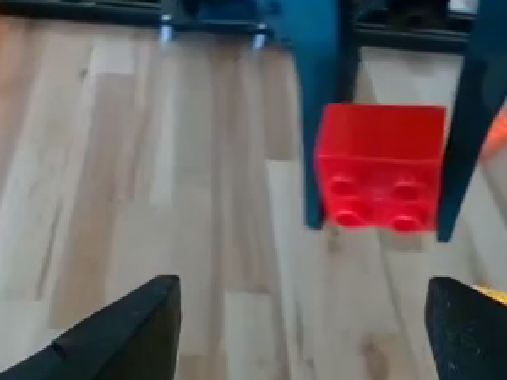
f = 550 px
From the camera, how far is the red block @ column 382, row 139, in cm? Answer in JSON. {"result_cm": 14.7}
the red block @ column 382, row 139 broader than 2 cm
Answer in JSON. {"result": true}
